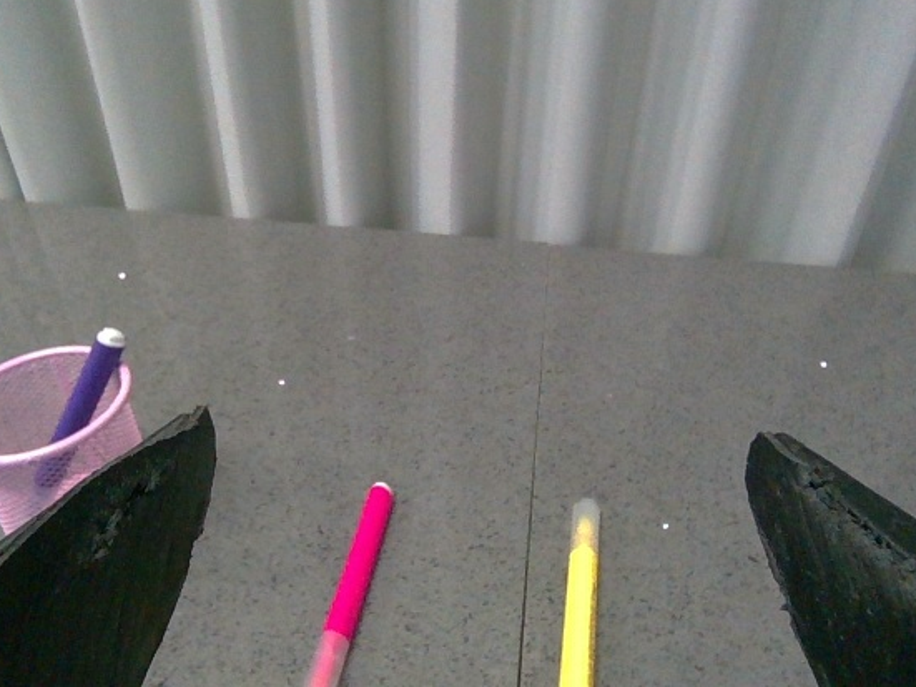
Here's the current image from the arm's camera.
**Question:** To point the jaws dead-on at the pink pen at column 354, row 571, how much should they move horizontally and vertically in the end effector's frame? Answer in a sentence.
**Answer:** In the wrist camera view, aligning the jaws with the pink pen at column 354, row 571 takes a move of 5 centimeters left and 23 centimeters down.

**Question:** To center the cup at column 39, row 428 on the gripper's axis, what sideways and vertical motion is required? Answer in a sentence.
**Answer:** Aligning the claw with the cup at column 39, row 428 in the end effector's frame takes 23 centimeters left and 19 centimeters down.

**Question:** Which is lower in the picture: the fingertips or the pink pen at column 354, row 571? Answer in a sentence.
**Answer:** The pink pen at column 354, row 571 is lower in the picture.

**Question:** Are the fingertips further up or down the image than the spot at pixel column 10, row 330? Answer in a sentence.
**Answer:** In the image, the fingertips appear further down.

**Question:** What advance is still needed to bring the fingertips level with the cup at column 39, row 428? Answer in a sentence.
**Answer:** The remaining forward travel before the fingers are even with the cup at column 39, row 428 is 21 centimeters.

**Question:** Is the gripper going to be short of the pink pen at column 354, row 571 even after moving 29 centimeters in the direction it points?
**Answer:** nope

